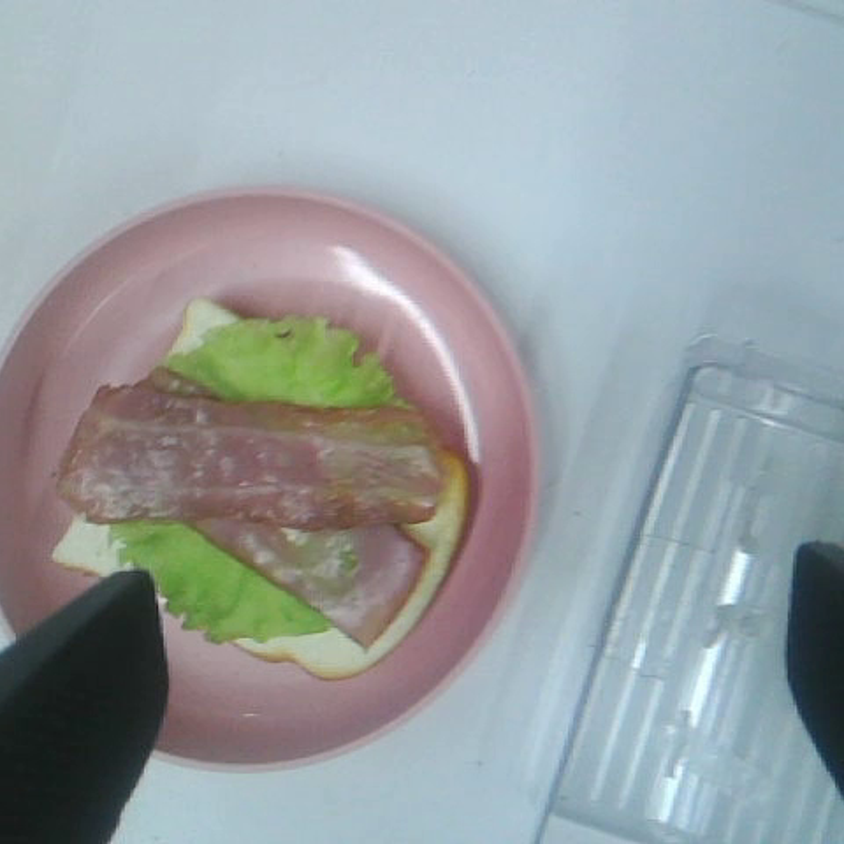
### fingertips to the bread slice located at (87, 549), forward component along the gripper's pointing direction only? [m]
0.182

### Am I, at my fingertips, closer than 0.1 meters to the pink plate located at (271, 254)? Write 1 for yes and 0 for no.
0

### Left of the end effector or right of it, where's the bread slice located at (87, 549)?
left

